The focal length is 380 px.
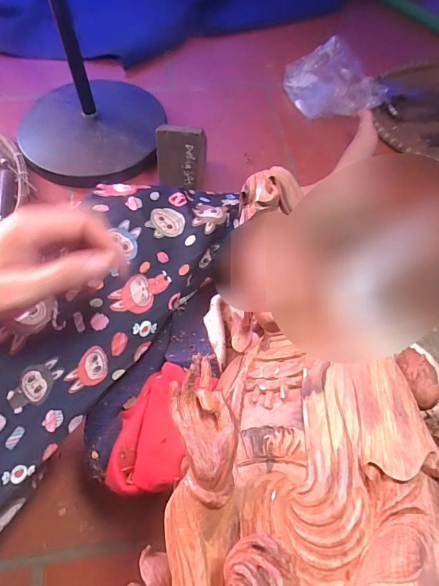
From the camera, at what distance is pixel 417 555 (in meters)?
0.166

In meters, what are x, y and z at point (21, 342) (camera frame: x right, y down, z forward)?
(-0.164, 0.041, 0.313)

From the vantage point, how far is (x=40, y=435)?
31.9 centimetres

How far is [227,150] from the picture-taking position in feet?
2.329

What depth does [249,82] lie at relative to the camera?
814mm

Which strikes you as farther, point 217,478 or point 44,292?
point 44,292

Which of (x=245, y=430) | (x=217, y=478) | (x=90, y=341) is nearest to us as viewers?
(x=217, y=478)

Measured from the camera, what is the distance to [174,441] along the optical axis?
300mm

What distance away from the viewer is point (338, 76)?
70.5 centimetres

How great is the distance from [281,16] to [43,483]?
102.2 centimetres

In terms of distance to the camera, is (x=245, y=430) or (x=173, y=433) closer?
(x=245, y=430)

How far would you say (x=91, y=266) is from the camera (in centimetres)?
24.7

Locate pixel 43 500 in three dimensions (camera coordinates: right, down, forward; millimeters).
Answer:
(-203, 240, 438)

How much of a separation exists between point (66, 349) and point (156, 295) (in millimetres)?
95

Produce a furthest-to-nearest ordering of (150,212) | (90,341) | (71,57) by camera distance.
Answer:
(71,57)
(150,212)
(90,341)

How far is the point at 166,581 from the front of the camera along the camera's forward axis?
0.247 metres

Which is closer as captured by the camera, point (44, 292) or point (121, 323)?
point (44, 292)

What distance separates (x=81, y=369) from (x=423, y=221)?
0.449m

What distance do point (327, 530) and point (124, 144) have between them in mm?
656

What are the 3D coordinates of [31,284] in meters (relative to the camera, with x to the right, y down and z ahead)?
(-0.118, -0.005, 0.238)

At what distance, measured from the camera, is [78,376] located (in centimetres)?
33.6

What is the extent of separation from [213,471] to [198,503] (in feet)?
0.060

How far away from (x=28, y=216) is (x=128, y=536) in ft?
1.211
